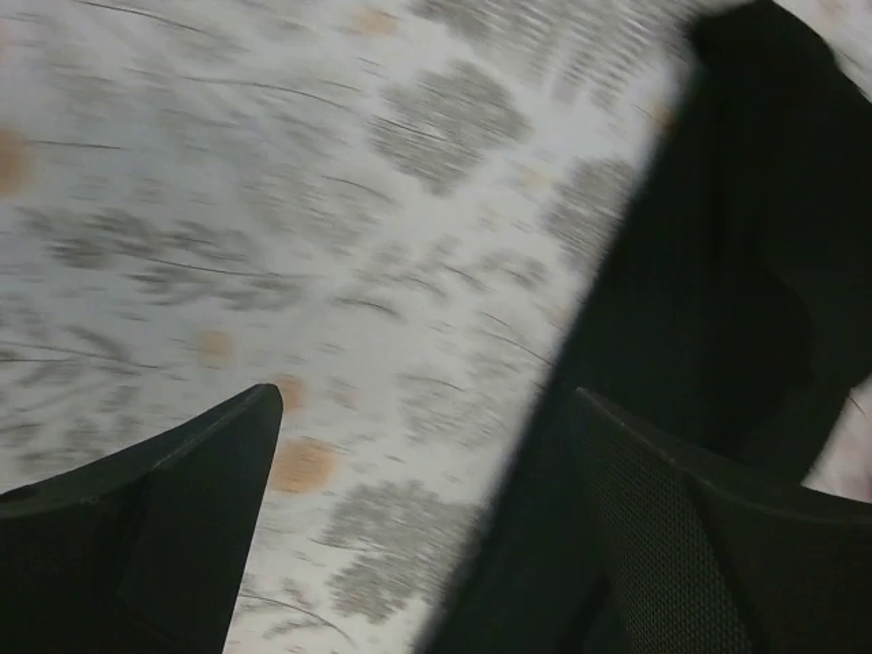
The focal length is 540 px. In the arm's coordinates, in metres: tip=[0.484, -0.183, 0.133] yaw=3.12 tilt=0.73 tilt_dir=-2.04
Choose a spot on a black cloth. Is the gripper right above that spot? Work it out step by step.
Black cloth: pixel (722, 326)
Where the gripper would land: (339, 320)
Error right in the picture: about 0.222 m
Error up in the picture: about -0.016 m
Picture right, in the arm's axes = (cos(yaw), sin(yaw)) = (cos(3.12), sin(3.12)) = (-1.000, 0.022)
Picture up, in the arm's axes = (-sin(yaw), cos(yaw)) = (-0.022, -1.000)
Move = error right * picture right + error up * picture up = 0.222 * (-1.000, 0.022) + (-0.016) * (-0.022, -1.000) = (-0.222, 0.021) m
New position = tip + move = (0.484, -0.183) + (-0.222, 0.021) = (0.262, -0.162) m
Distance to move = sqrt((-0.222)^2 + 0.021^2) = 0.223 m
Lined up (within 0.02 m)? 0.223 >= 0.02, so no
